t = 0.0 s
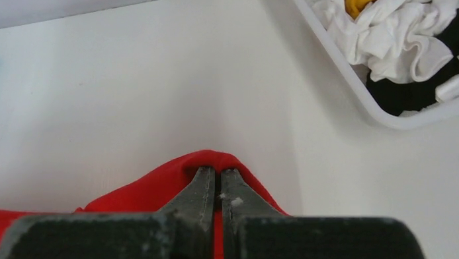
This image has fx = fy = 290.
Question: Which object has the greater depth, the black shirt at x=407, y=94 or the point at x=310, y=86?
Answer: the point at x=310, y=86

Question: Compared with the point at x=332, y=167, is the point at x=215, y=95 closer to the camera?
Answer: no

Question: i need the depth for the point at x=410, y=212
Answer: 37.0 centimetres

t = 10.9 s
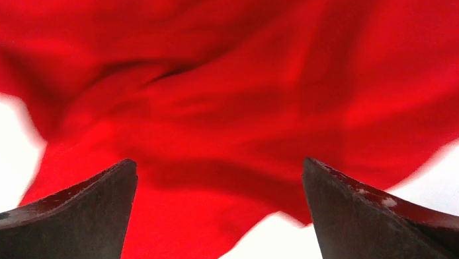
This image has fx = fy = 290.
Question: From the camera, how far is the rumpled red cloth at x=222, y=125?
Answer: 18.6 centimetres

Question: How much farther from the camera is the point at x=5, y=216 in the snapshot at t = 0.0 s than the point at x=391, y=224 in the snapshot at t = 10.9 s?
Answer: 36.9 centimetres

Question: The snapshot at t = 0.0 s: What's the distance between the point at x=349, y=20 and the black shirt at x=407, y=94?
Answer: 12.6 centimetres

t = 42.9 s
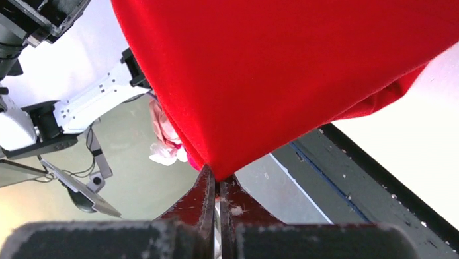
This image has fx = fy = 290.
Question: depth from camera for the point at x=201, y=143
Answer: 13.4 centimetres

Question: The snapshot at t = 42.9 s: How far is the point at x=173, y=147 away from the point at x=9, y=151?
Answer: 54.0 centimetres

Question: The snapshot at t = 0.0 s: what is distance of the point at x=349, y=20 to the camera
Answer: 35.1 centimetres

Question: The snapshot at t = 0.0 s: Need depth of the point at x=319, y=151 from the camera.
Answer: 41.7 centimetres

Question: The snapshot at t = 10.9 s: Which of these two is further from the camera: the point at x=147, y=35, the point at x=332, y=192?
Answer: the point at x=147, y=35

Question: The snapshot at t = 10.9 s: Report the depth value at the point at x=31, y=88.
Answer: 20.4 centimetres

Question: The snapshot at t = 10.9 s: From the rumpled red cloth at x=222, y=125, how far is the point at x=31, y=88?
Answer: 14.5 centimetres

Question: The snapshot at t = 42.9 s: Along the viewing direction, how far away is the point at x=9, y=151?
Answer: 50.3 centimetres

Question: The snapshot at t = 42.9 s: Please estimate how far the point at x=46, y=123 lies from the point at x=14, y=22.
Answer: 35.0 centimetres

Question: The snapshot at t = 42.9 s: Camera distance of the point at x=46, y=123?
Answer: 54.3 centimetres

